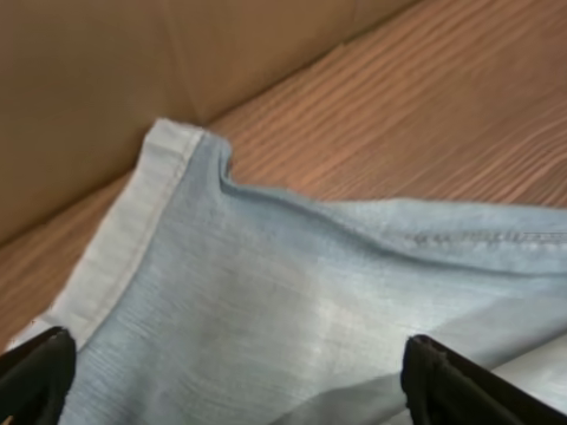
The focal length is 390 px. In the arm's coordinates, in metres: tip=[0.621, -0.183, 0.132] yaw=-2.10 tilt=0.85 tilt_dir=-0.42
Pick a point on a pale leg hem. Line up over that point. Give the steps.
Pale leg hem: at (128, 224)
Going straight down, the gripper lands at: (267, 361)
Error right in the picture ~ -0.092 m
Error up in the picture ~ 0.085 m
Picture right, in the arm's axes = (cos(yaw), sin(yaw)) = (cos(-2.10), sin(-2.10)) = (-0.505, -0.863)
Picture up, in the arm's axes = (-sin(yaw), cos(yaw)) = (0.863, -0.505)
Move = error right * picture right + error up * picture up = -0.092 * (-0.505, -0.863) + 0.085 * (0.863, -0.505) = (0.120, 0.036) m
New position = tip + move = (0.621, -0.183) + (0.120, 0.036) = (0.741, -0.147) m
Length of the move = sqrt(0.120**2 + 0.036**2) = 0.125 m
Already lined up (within 0.02 m)? 0.125 >= 0.02, so no
